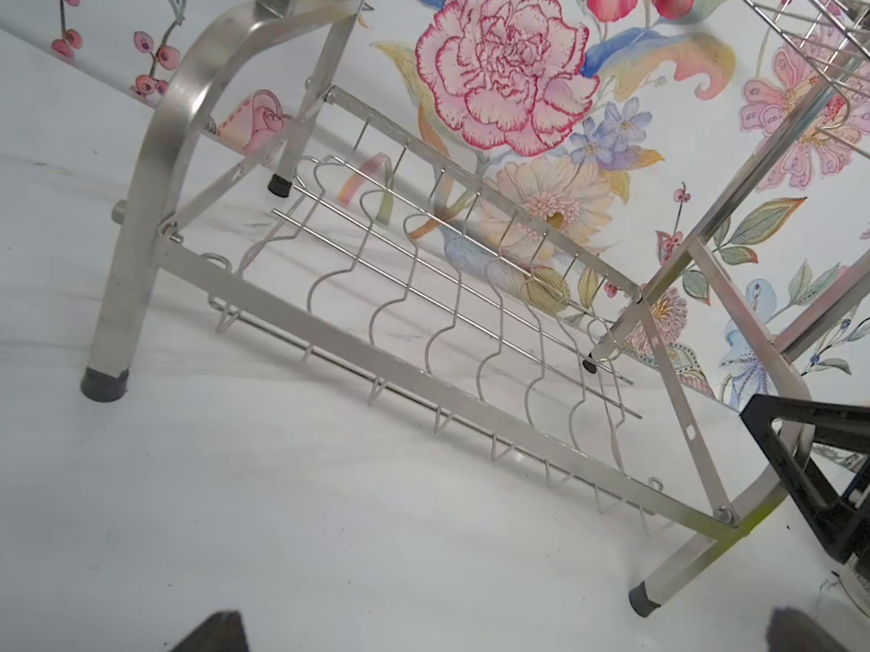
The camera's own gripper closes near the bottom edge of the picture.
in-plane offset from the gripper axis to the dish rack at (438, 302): 5.2 centimeters left and 8.5 centimeters down.
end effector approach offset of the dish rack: 34.6 centimeters.
